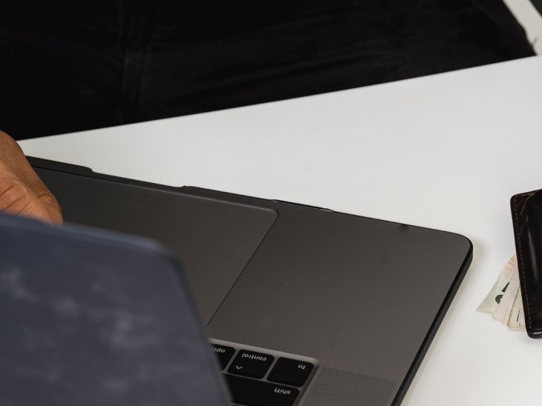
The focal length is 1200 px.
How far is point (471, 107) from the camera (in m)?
0.84
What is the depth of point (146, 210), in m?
0.76
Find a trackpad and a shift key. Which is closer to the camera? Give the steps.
Trackpad: pixel (172, 225), depth ≈ 74.4 cm
Shift key: pixel (261, 394), depth ≈ 63.4 cm
Depths: 63.4 < 74.4
Closer: shift key
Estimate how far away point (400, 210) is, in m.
0.77
